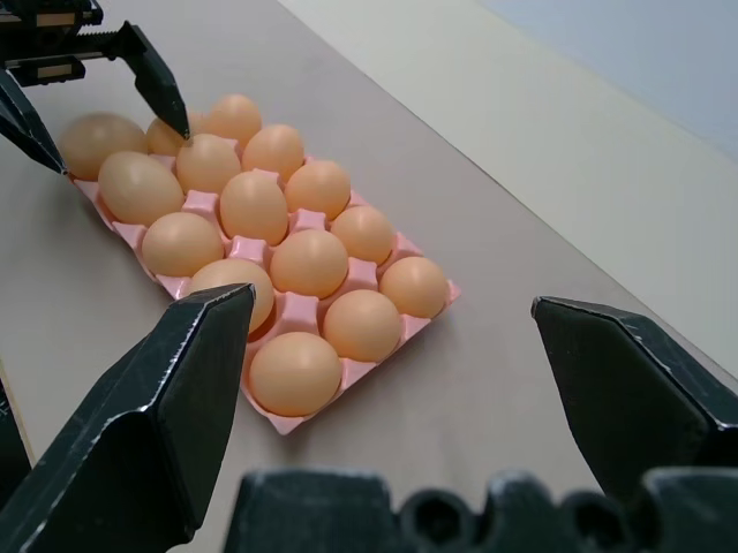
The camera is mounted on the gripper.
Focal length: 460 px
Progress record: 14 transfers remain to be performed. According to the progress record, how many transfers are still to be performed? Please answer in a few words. 14 transfers
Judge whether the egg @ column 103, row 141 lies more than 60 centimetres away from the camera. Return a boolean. False
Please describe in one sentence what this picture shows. The picture shows a pink tray filled with light brown eggs on a pale surface, with dark gripper jaws in the foreground and another dark gripper at the upper left.
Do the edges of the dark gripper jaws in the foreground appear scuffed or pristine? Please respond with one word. Scuffed
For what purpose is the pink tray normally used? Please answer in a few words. Holding eggs
